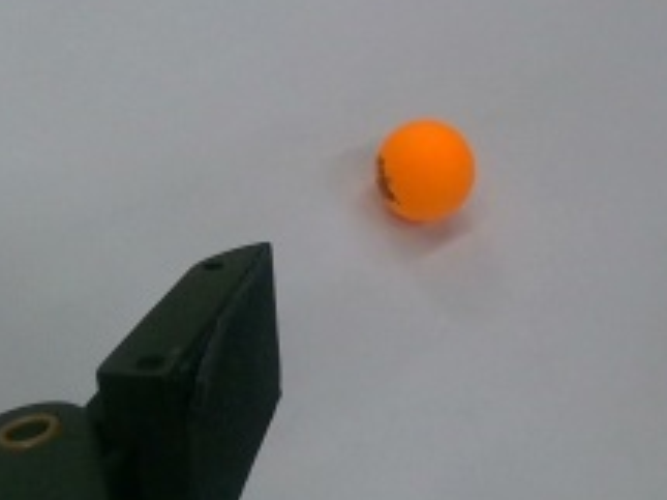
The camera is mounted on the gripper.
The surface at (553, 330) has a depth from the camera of 0.259m.
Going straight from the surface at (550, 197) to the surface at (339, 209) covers 0.099m.
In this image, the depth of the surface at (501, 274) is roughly 0.272m.
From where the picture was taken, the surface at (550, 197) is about 0.301m away.
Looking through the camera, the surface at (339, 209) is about 0.281m away.
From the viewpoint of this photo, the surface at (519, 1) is 0.387m away.
